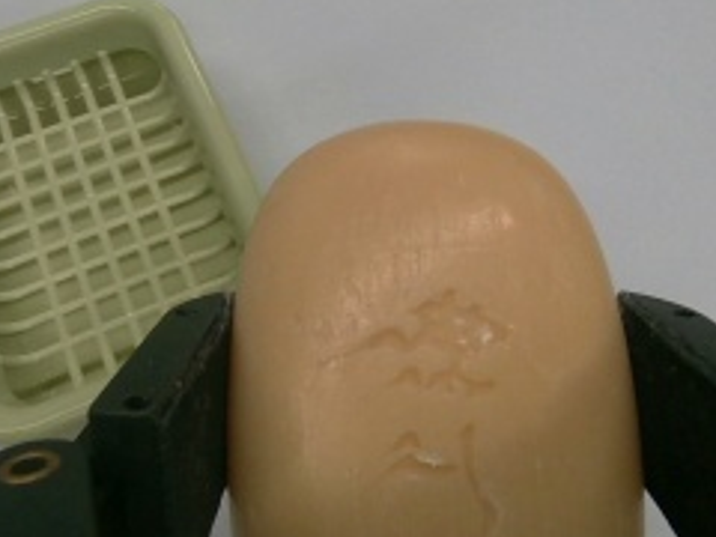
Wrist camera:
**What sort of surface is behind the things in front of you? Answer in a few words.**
A plain, pale grey-white surface

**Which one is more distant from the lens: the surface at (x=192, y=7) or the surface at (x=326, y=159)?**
The surface at (x=192, y=7) lies farther out.

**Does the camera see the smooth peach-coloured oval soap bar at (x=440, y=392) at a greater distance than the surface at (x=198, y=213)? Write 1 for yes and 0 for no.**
0

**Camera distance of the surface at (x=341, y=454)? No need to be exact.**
I'd estimate 0.07 metres.

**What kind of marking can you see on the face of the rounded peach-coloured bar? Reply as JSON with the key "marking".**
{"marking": "shallow, worn wavy lines moulded into the surface"}

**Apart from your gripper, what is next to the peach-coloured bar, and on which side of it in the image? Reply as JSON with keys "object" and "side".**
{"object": "pale green dish with a grid insert", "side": "left"}

